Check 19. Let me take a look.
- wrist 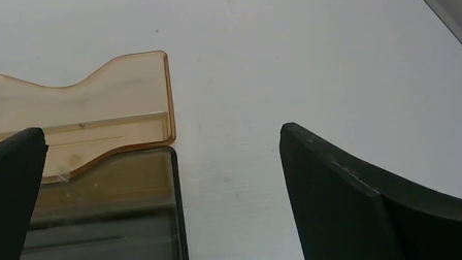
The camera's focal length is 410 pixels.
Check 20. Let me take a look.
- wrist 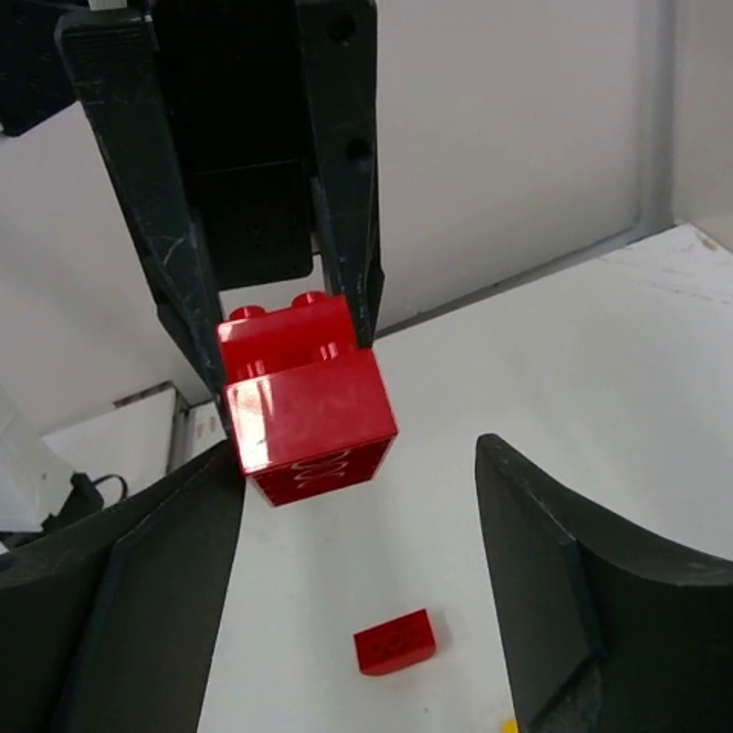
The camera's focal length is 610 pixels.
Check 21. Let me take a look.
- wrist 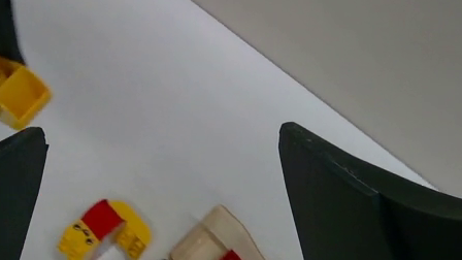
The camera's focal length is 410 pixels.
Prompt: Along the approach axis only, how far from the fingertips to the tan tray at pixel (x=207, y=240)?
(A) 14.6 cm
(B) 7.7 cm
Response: B

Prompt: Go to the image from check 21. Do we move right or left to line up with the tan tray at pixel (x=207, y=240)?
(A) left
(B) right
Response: B

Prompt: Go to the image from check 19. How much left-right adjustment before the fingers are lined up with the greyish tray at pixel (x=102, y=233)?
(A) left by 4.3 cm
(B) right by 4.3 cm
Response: A

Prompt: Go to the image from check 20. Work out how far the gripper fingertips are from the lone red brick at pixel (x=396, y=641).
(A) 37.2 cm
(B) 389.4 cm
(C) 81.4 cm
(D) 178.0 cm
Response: A

